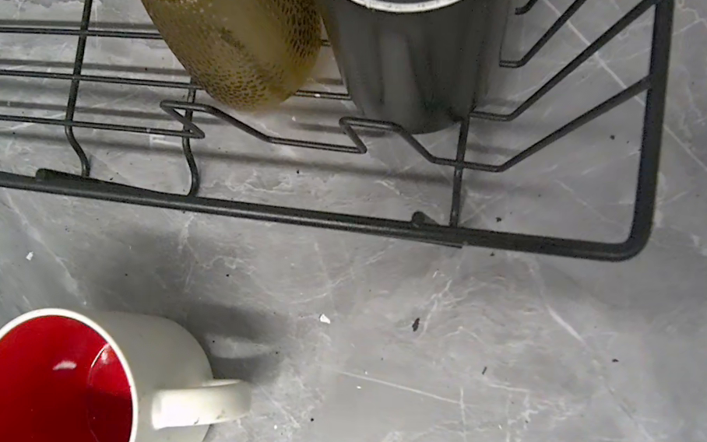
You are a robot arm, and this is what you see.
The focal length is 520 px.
The range from the camera to the point at (93, 387) is 28.4 centimeters.
Of the point at (195, 104) and the point at (660, 360), the one with the larger depth is the point at (195, 104).
Given the point at (88, 117) and the point at (474, 285), the farther one from the lens is the point at (88, 117).
Ranking the point at (143, 254) and the point at (497, 371) by depth, the farther comes out as the point at (143, 254).
